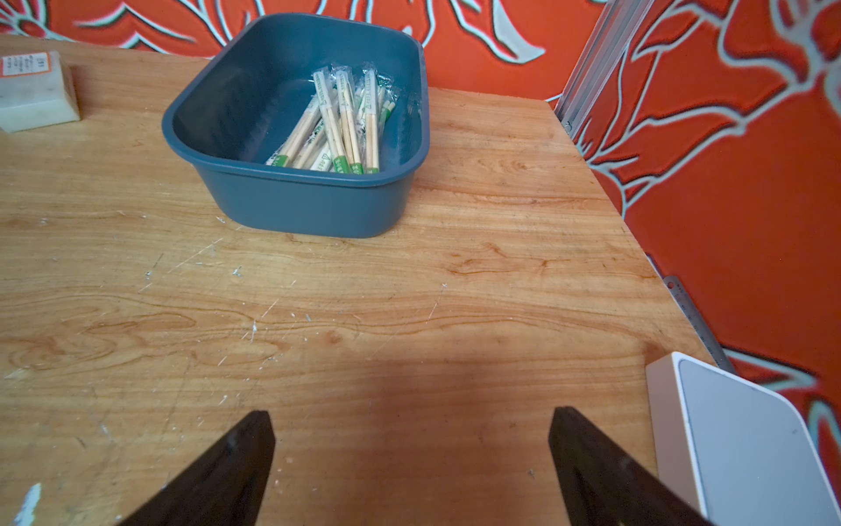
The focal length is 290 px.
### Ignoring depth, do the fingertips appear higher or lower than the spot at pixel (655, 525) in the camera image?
higher

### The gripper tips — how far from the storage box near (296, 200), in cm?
about 15.1 centimetres

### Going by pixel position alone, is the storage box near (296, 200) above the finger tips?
yes

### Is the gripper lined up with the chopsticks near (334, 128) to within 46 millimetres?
no

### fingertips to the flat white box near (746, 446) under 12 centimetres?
no

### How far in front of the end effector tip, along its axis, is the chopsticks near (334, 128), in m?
about 0.248 metres

